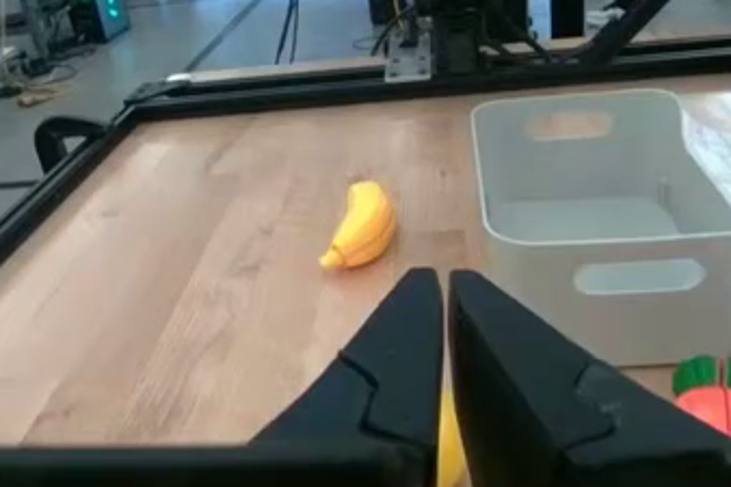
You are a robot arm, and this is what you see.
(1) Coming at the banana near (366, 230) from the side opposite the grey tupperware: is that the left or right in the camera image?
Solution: left
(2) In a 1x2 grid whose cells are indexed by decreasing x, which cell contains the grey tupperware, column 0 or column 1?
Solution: column 0
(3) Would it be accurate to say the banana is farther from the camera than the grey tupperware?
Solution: yes
